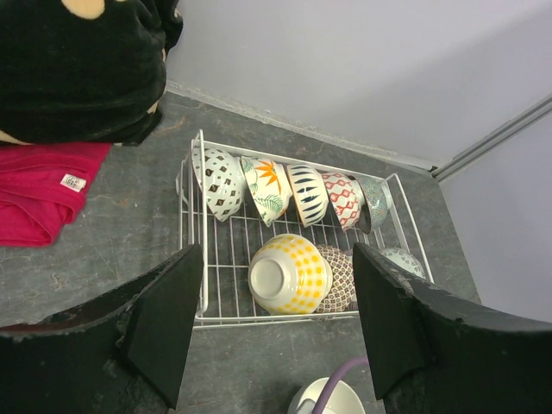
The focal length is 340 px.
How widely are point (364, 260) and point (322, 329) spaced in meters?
0.490

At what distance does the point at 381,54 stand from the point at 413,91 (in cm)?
14.2

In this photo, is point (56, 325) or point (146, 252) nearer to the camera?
point (56, 325)

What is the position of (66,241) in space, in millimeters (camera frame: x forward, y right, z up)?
(448, -288, -47)

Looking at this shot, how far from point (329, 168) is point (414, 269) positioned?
22.7 centimetres

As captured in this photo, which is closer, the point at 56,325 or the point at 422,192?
the point at 56,325

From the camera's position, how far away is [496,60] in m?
0.681

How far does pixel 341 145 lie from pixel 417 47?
28.3 cm

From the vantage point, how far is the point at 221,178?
1.504ft

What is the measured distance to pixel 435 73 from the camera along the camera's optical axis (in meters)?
0.695

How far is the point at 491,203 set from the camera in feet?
2.935

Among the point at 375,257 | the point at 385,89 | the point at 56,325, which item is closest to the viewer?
the point at 56,325

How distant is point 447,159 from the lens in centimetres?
99.7

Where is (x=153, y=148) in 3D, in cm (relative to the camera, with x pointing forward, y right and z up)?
(58.3, -22.1, 10.0)

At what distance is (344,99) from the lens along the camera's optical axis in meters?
0.733

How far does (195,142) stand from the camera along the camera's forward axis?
495 millimetres

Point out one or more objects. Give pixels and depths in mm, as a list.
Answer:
- yellow dotted bowl (288, 273): 429 mm
- red cloth (39, 190): 440 mm
- rack (204, 233): 396 mm

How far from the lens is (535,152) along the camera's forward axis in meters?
0.823
